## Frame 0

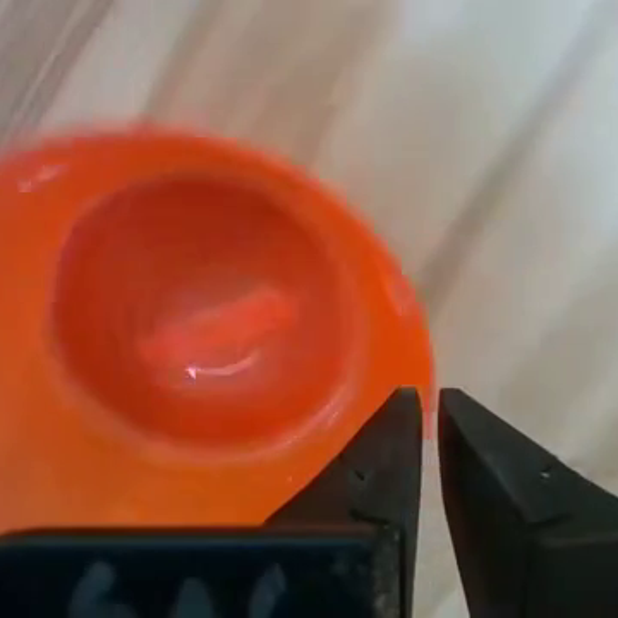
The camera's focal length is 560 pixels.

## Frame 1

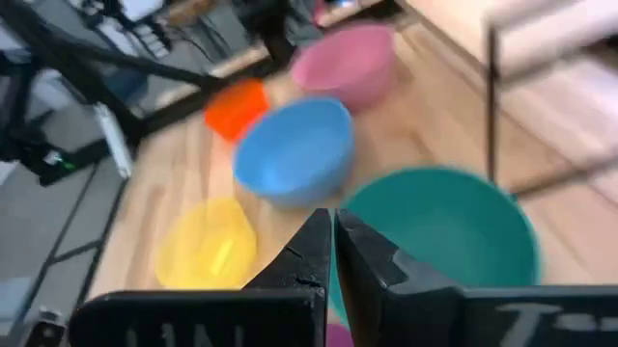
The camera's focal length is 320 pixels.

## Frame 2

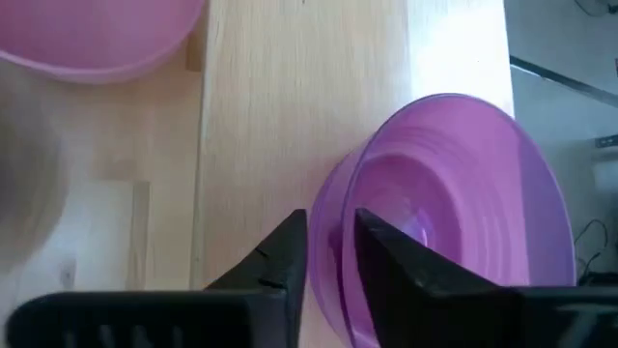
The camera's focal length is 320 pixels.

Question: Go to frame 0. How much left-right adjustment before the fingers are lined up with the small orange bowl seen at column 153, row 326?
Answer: 7.6 centimetres to the left

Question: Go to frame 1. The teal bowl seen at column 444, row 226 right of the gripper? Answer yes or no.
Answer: yes

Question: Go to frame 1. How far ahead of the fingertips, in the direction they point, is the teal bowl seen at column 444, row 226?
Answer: 14.6 centimetres

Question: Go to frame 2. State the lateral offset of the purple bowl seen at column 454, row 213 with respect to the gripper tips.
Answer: 5.7 centimetres to the right

